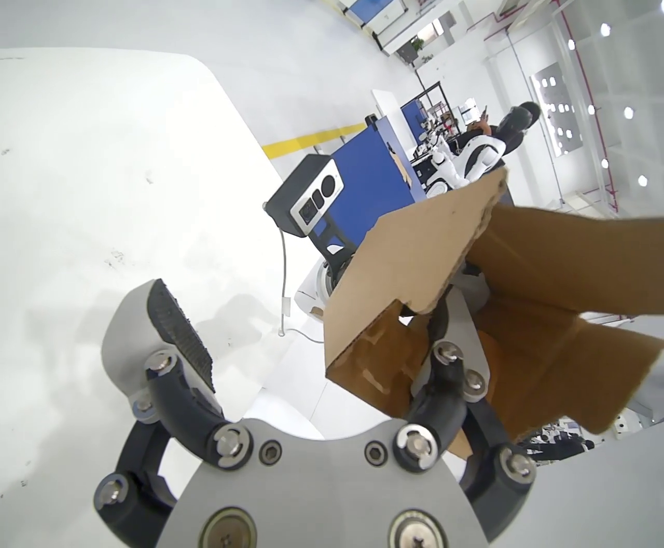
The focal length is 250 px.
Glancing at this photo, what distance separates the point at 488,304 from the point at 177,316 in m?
0.159

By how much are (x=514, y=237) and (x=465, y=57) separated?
8.102 metres

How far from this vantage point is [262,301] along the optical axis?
46.1 cm

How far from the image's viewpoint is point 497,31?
4.923 m

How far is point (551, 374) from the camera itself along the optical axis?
0.303 feet

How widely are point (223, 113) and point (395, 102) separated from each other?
2333 millimetres

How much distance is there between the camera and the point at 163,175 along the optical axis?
0.381 m

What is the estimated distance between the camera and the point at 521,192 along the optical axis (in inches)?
238.47

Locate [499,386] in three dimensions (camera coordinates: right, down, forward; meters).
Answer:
(0.080, 0.048, 0.109)

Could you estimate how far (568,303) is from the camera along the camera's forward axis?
99mm

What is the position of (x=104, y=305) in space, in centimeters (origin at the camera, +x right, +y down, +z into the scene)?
(-26.0, 2.9, 28.2)

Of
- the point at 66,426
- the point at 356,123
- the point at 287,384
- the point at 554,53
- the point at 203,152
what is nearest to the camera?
the point at 66,426

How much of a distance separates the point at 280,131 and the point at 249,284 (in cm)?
182.5

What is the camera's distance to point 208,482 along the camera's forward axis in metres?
0.053

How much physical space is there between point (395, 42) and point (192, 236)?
7357mm

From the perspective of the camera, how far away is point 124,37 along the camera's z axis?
1.090 metres

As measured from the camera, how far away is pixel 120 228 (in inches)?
12.48

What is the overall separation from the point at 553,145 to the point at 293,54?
6.504 m

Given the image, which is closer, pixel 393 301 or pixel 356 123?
pixel 393 301

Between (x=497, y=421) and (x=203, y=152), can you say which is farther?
(x=203, y=152)

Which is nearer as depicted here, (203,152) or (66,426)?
(66,426)

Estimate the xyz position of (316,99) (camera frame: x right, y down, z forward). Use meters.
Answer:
(-0.070, -1.877, 2.503)

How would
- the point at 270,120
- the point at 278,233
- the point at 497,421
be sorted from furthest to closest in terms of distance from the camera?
1. the point at 270,120
2. the point at 278,233
3. the point at 497,421
